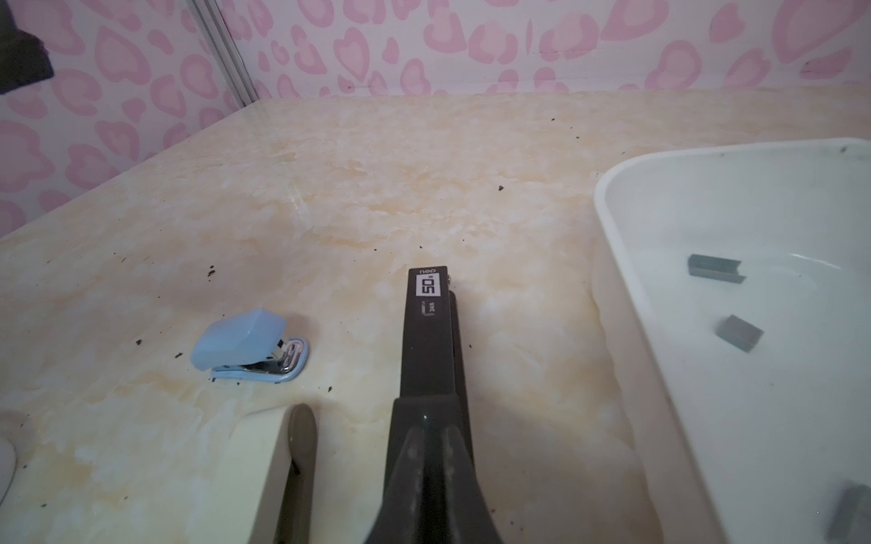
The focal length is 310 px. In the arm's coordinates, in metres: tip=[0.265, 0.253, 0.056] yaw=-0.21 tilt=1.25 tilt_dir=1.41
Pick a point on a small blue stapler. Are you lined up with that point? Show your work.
Small blue stapler: pixel (240, 348)
Spot straight below the gripper: (449, 490)
Gap right in the picture: about -0.103 m
Gap up in the picture: about 0.055 m
Picture right, in the arm's axes = (cos(yaw), sin(yaw)) = (cos(-0.21), sin(-0.21)) = (0.978, -0.208)
Picture up, in the arm's axes = (-sin(yaw), cos(yaw)) = (0.208, 0.978)
Move = gap right * picture right + gap up * picture up = -0.103 * (0.978, -0.208) + 0.055 * (0.208, 0.978) = (-0.089, 0.075) m
Goal = tip + move = (0.265, 0.253) + (-0.089, 0.075) = (0.176, 0.328) m
Length of the move = sqrt((-0.089)^2 + 0.075^2) = 0.116 m
Lined up (within 0.02 m)? 0.116 >= 0.02, so no
